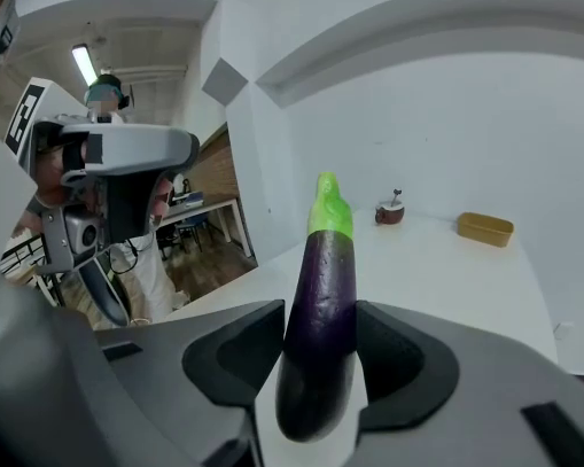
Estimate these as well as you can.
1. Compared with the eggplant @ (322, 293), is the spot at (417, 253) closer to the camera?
No
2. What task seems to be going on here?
Picking up a vegetable with a gripper
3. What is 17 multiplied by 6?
It's 102
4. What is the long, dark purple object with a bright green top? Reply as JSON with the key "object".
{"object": "eggplant"}
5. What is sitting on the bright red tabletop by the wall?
The tabletop is white, not red, and a tan tray and a small reddish-brown object are on it.
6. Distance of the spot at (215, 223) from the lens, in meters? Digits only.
3.39
